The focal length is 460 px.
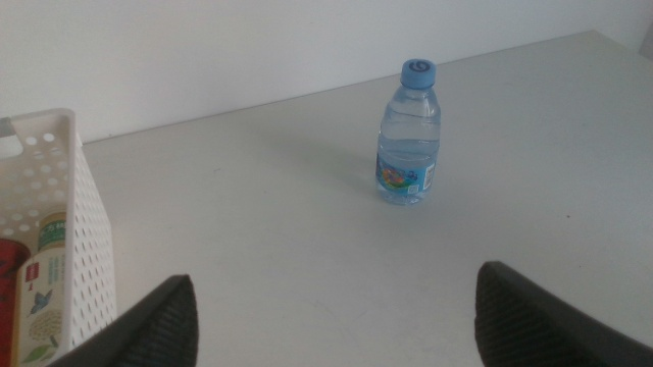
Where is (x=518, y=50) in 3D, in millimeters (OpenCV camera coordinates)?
(333, -230, 806)

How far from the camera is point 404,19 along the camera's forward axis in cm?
69.0

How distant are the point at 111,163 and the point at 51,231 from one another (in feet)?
0.572

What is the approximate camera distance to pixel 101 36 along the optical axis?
0.547 metres

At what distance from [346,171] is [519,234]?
0.701 ft

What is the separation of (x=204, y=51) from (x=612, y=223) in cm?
53.1

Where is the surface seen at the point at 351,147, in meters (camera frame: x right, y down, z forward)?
(0.034, -0.048, 0.622)

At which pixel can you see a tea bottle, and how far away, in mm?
(44, 291), 375 mm

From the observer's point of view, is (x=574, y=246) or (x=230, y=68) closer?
(x=574, y=246)

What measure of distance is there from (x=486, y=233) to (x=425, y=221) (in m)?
0.065

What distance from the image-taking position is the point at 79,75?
569 mm

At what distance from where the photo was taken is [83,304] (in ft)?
0.990

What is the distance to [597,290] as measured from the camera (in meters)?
0.449

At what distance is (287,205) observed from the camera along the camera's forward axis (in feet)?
1.783

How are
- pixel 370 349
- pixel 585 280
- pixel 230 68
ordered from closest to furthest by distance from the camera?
1. pixel 370 349
2. pixel 585 280
3. pixel 230 68

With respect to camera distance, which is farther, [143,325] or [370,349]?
[370,349]

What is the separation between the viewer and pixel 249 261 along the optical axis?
485 mm

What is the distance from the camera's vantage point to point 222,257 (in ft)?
1.608
